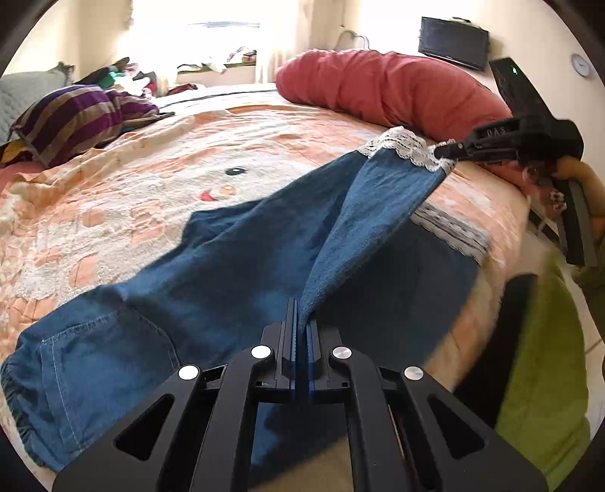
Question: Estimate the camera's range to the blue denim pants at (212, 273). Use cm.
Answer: about 16.5 centimetres

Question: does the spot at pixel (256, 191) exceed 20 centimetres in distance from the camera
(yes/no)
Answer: yes

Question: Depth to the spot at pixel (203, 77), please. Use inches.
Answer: about 76.8 inches

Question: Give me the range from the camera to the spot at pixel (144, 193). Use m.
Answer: about 0.293 metres

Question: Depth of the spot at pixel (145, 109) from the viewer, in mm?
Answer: about 580 millimetres

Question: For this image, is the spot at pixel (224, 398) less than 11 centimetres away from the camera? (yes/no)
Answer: yes

